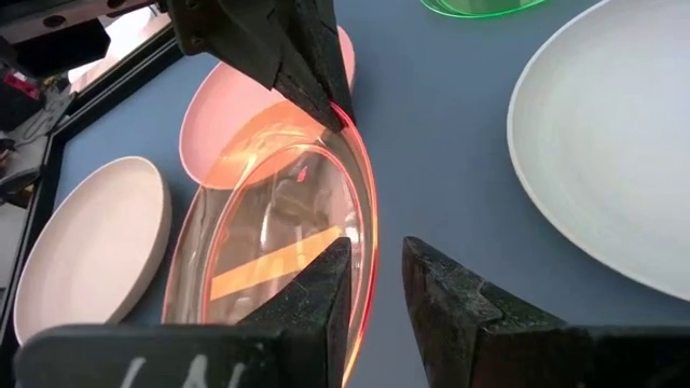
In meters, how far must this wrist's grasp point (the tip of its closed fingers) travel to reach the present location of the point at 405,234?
0.125

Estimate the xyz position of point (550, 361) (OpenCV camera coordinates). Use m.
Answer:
(0.024, 0.020, 0.041)

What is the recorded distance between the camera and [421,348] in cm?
9.0

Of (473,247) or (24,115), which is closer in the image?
(473,247)

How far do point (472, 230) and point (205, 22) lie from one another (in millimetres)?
177

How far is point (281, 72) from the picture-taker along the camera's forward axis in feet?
0.441

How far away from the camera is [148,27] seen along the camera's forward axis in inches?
22.34

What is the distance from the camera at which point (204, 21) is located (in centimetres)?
13.0

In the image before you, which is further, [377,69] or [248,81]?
[248,81]

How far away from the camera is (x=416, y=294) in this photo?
9.1 centimetres

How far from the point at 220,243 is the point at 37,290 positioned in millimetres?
324

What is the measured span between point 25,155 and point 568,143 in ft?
13.932

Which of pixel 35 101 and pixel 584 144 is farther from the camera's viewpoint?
pixel 35 101

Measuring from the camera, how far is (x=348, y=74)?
0.303m

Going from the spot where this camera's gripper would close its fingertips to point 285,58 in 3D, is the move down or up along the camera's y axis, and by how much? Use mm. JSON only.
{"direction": "up", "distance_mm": 72}

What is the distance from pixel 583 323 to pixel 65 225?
0.482m

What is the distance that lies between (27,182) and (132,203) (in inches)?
10.08

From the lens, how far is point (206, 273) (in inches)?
6.86

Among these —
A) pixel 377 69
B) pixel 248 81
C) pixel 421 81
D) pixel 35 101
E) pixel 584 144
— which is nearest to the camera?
pixel 584 144

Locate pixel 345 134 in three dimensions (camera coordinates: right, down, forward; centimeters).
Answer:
(-0.1, -2.5, 13.9)

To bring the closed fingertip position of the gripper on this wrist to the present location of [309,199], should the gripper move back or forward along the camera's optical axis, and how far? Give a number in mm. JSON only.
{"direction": "forward", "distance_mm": 42}

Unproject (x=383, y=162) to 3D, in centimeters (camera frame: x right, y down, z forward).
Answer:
(2.7, -2.7, 26.4)

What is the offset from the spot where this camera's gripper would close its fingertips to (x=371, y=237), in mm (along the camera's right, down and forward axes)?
(-2, -5, 15)

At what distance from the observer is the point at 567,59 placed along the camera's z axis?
21.8 centimetres

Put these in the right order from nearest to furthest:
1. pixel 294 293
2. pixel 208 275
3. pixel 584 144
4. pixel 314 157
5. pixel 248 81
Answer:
pixel 294 293 → pixel 314 157 → pixel 208 275 → pixel 584 144 → pixel 248 81

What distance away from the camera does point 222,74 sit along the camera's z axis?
1.209ft
